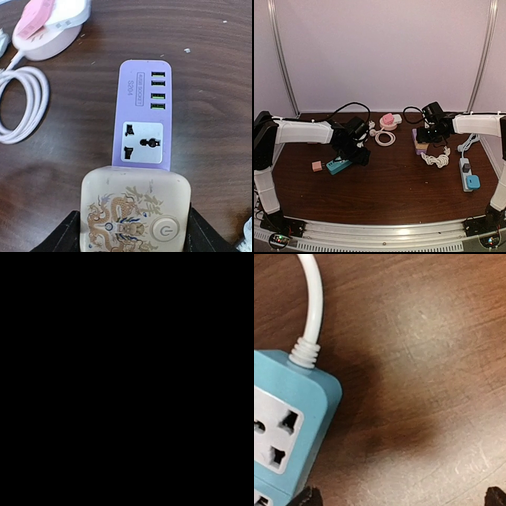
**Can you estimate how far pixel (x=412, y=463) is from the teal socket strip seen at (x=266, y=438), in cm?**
Looks like 7.9 centimetres.

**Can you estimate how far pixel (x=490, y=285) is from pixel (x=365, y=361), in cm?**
Looks like 8.2 centimetres.

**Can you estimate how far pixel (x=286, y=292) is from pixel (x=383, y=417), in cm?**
Looks like 8.8 centimetres.

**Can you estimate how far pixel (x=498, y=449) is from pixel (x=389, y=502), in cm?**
Looks like 7.1 centimetres.

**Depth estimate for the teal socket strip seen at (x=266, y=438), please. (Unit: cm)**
Close to 10.5 centimetres.

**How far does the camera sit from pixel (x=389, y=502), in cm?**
It's about 13.9 centimetres away.

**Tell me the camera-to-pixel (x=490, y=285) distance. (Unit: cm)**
About 12.6 centimetres.

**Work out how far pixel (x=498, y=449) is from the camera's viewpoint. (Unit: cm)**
It's 13.4 centimetres away.

